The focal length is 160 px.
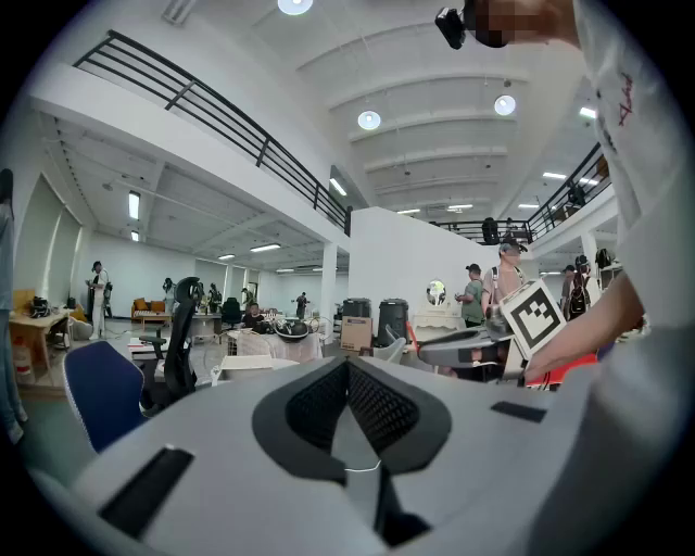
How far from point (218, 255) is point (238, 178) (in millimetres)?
4264

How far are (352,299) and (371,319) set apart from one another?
683 millimetres

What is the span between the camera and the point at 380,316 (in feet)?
10.695

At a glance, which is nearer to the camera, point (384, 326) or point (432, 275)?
point (384, 326)

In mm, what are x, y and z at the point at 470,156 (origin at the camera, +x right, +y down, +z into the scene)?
(4512, -4329, 4255)

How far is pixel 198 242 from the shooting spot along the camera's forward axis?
4.133 m

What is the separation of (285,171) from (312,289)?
530.7cm

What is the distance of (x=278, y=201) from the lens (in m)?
2.307

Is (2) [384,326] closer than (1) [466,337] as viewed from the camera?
No

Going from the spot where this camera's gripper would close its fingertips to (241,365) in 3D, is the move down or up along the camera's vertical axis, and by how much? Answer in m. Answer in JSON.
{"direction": "down", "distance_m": 0.369}

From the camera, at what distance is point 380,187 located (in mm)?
6765

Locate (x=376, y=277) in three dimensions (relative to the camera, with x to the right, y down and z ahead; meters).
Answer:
(0.793, 0.019, 4.179)

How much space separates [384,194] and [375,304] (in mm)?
5674

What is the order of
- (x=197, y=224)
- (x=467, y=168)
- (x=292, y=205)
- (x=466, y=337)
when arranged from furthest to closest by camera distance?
(x=467, y=168) > (x=197, y=224) > (x=292, y=205) > (x=466, y=337)

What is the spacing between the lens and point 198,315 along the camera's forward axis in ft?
9.750

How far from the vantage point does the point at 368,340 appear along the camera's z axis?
3.105m

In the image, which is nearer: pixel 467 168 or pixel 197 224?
pixel 197 224

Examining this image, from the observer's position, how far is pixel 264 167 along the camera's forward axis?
221.7 centimetres

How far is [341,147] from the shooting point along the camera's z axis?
422.9 centimetres

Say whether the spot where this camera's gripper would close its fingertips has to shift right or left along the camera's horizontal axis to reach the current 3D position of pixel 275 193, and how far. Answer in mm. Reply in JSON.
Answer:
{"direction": "left", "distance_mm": 1077}

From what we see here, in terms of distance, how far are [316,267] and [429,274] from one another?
14.074 feet

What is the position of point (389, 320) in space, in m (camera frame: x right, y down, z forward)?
(0.880, 0.889, 3.173)

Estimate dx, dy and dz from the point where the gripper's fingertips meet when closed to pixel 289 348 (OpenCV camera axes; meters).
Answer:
(-0.536, 0.621, 1.322)

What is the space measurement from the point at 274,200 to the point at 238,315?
13.437 feet

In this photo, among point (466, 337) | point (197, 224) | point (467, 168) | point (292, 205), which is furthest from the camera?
point (467, 168)

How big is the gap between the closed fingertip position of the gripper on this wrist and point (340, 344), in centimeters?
371.2

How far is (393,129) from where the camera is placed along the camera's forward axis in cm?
402.1
